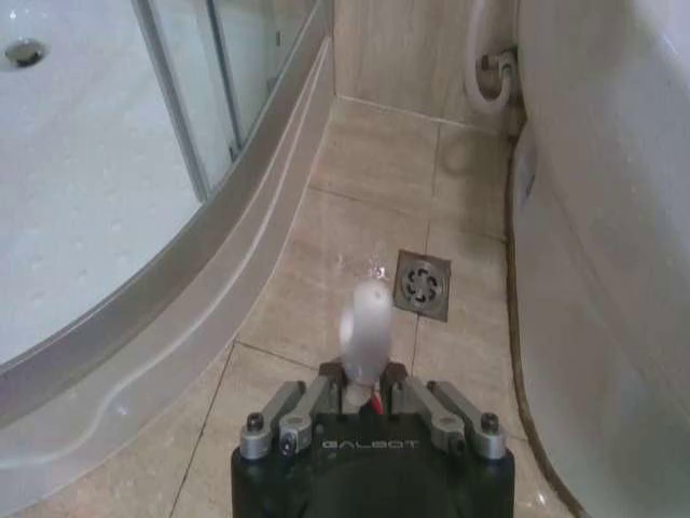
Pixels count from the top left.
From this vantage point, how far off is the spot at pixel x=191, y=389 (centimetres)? about 40.5 centimetres
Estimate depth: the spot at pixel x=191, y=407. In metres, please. about 0.396 metres
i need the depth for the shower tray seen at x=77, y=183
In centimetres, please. about 57.4 centimetres
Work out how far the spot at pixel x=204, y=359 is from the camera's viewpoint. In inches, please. about 16.3 inches
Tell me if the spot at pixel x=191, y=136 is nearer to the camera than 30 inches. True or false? true
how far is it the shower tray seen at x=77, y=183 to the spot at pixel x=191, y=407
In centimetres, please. about 39.0 centimetres
